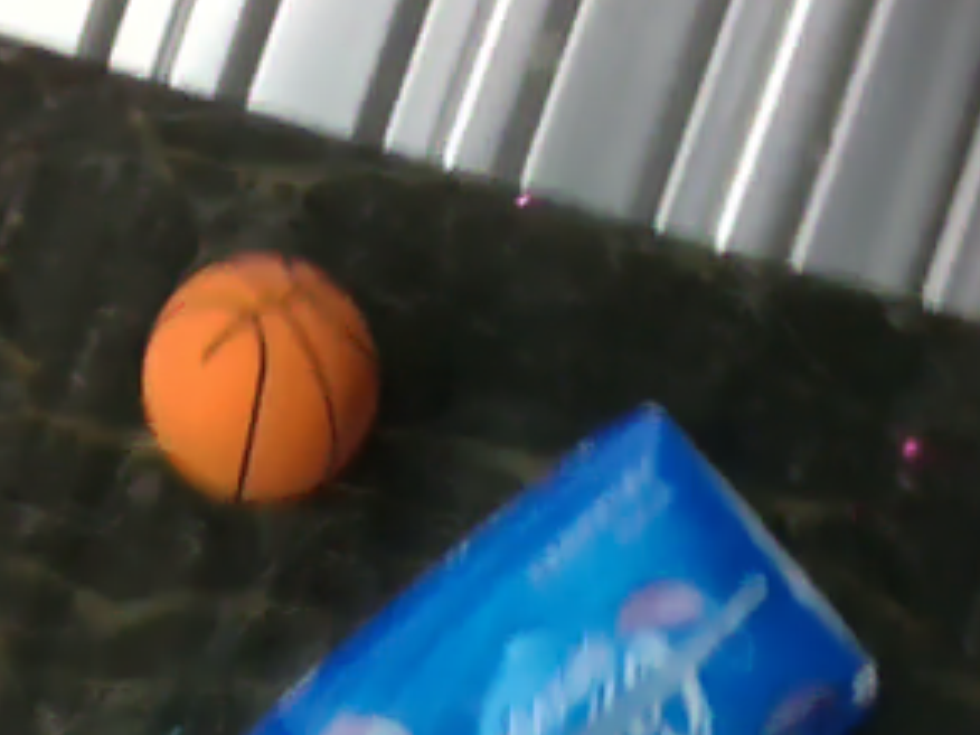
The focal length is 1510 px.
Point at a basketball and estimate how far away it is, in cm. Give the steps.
Position in the image: (260, 360)
Opposite edges: (260, 256), (260, 501)
Size in the image = 501 - 256 = 245 px
True size ~ 6.1 cm
Distance from the camera = focal length * true size / size in the image = 1510 * 6.1 / 245 = 37.6 cm
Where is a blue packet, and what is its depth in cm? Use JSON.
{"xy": [595, 696], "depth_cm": 36.8}
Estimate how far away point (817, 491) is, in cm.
42.3
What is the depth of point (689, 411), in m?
0.42
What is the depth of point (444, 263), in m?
0.42
